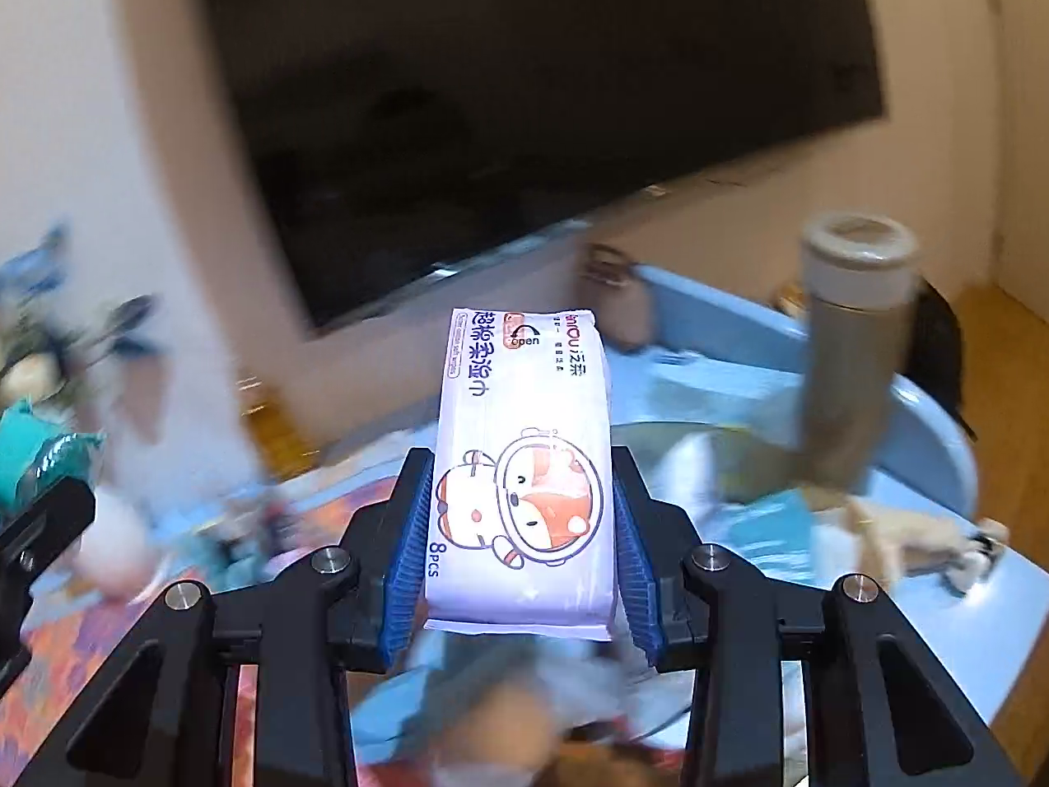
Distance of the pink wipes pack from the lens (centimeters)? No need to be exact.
Roughly 9 cm
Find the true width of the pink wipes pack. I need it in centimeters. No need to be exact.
Roughly 4 cm
